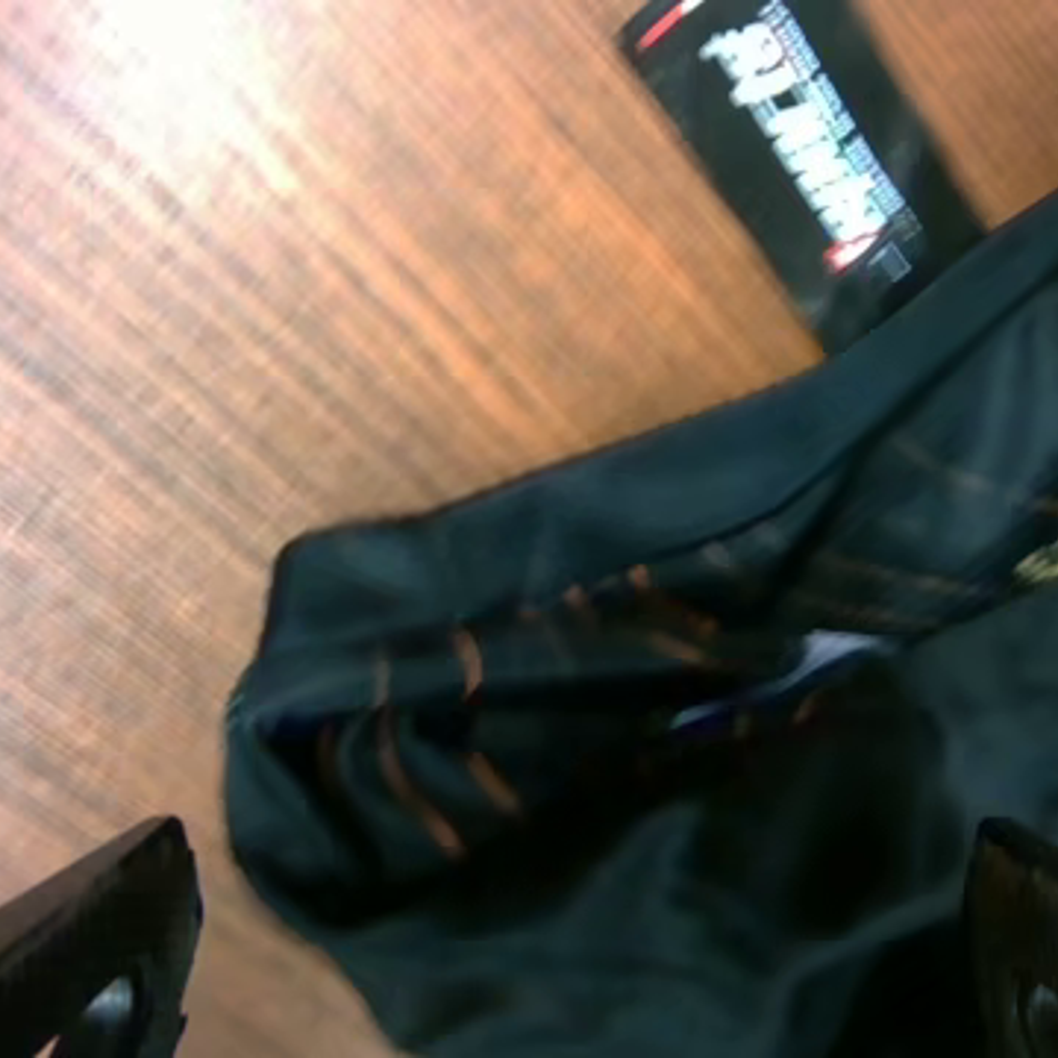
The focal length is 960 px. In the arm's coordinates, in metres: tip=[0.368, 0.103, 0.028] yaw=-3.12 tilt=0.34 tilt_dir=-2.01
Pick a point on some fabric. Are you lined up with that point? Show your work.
Fabric: pixel (650, 703)
Where the gripper would land: (537, 727)
Gap right in the picture ≈ 0.016 m
Gap up in the picture ≈ 0.003 m
Picture right, in the arm's axes = (cos(yaw), sin(yaw)) = (cos(-3.12), sin(-3.12)) = (-1.000, -0.022)
Picture up, in the arm's axes = (-sin(yaw), cos(yaw)) = (0.022, -1.000)
Move = gap right × picture right + gap up × picture up = 0.016 × (-1.000, -0.022) + 0.003 × (0.022, -1.000) = (-0.016, -0.003) m
New position = tip + move = (0.368, 0.103) + (-0.016, -0.003) = (0.352, 0.100) m
Length of the move = √((-0.016)² + (-0.003)²) = 0.016 m
Lined up (within 0.02 m)? 0.016 < 0.02, so yes
